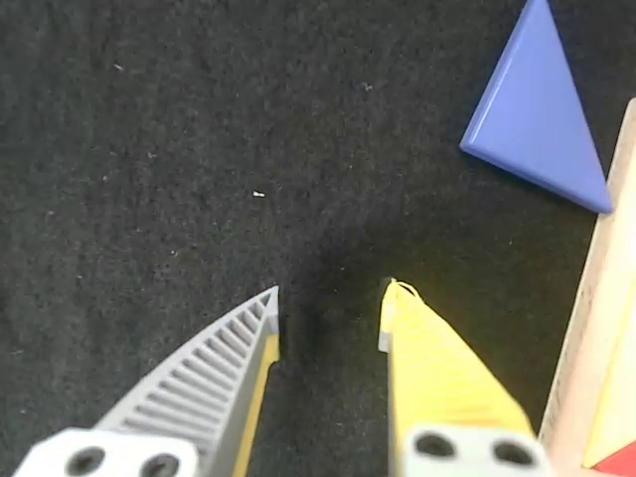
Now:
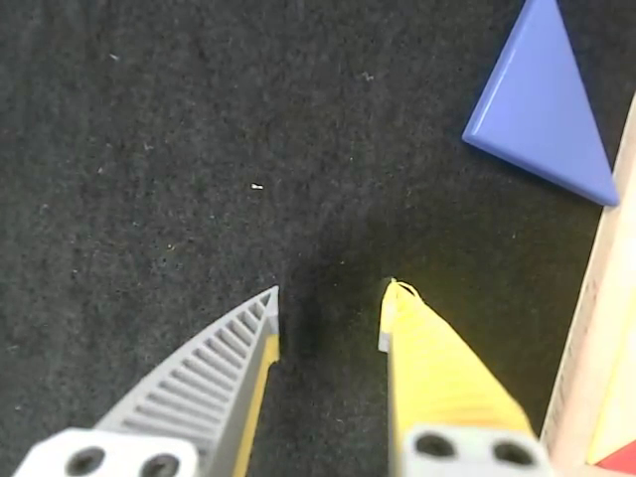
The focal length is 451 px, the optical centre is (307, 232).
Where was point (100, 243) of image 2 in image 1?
[105, 250]
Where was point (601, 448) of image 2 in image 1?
[597, 452]
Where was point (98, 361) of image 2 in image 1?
[102, 365]
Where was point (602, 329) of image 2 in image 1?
[597, 334]
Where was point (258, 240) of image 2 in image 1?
[260, 247]
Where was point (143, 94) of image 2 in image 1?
[147, 104]
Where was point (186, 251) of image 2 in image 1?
[189, 258]
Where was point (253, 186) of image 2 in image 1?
[255, 193]
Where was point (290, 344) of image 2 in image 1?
[291, 347]
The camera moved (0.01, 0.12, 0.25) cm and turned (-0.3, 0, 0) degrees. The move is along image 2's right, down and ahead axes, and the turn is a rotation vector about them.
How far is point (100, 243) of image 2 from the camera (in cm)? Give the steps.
In image 1: (105, 250)
Lens distortion: small
With the camera's turn undone = (105, 250) rotated by (0.3, 0, 0) degrees = (105, 248)
Disparity in x = 105 - 100 = 5 px, too small to triangulate
Depth by eye ≈ 13.5 cm
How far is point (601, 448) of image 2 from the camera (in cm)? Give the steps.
In image 1: (597, 452)
Lens distortion: small
With the camera's turn undone = (597, 452) rotated by (0.3, 0, 0) degrees = (596, 449)
Disparity in x = 596 - 601 = -5 px, too small to triangulate
Depth by eye ≈ 13.4 cm
